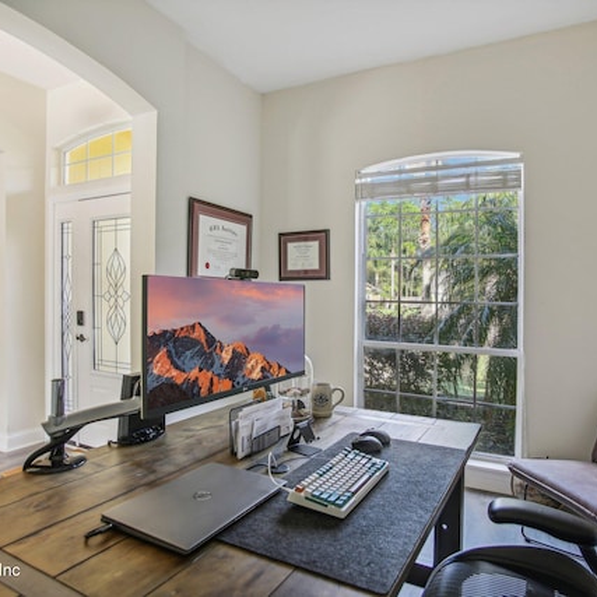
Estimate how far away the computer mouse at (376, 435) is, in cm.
150.6
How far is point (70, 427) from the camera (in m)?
1.219
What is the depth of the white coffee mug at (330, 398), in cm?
188.1
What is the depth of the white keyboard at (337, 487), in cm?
109.9
